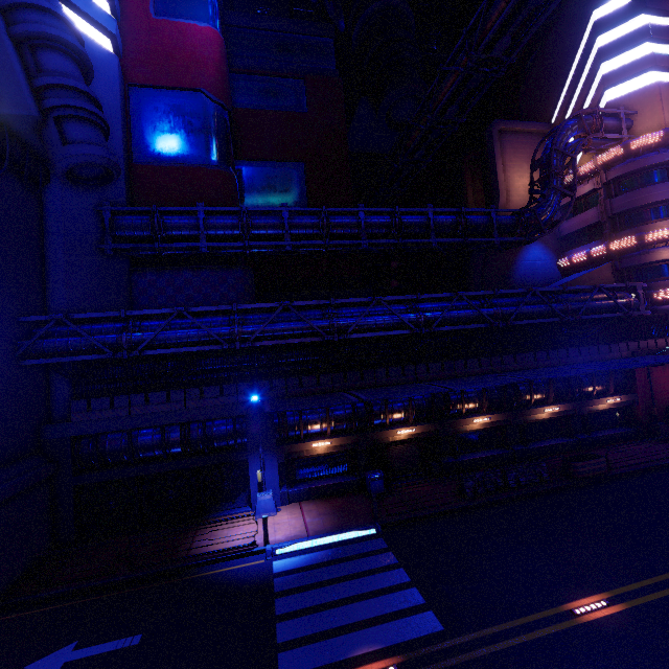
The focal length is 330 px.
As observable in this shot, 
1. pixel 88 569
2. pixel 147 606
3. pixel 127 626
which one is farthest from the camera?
pixel 88 569

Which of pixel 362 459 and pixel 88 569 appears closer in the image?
pixel 88 569

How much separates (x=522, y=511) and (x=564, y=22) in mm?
44180

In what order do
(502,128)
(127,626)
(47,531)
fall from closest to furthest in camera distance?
(127,626)
(47,531)
(502,128)

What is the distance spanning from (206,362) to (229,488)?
688cm

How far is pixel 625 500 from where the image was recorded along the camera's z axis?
15375mm

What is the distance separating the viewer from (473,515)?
15242mm

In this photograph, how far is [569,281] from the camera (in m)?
27.8

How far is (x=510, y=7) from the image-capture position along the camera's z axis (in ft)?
53.5

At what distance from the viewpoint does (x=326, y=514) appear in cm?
1623

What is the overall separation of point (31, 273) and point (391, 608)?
808 inches

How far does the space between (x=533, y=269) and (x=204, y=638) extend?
120ft

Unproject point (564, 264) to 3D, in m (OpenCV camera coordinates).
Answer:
(22.85, -6.89, 33.16)

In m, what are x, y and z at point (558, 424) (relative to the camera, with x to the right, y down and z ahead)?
(15.19, 6.12, 22.66)

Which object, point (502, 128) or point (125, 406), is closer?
point (125, 406)

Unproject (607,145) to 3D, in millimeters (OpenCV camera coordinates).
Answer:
(23098, -15944, 28266)

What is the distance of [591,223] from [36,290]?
4141 cm

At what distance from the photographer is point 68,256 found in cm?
1736

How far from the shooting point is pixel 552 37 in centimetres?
3381

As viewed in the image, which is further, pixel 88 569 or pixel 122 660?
pixel 88 569

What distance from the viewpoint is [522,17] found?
55.7 feet

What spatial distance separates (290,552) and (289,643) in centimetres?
440

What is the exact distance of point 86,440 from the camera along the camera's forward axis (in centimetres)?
1641
